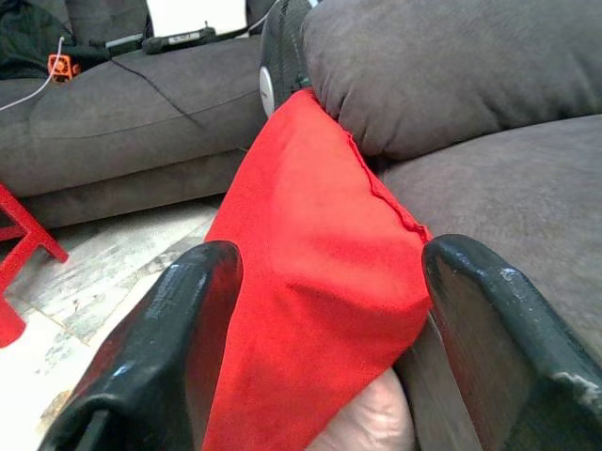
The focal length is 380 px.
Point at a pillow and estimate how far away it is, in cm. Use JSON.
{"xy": [310, 255], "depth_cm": 26.0}
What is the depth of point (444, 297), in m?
0.091
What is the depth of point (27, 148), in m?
0.914
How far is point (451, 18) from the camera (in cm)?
35.8
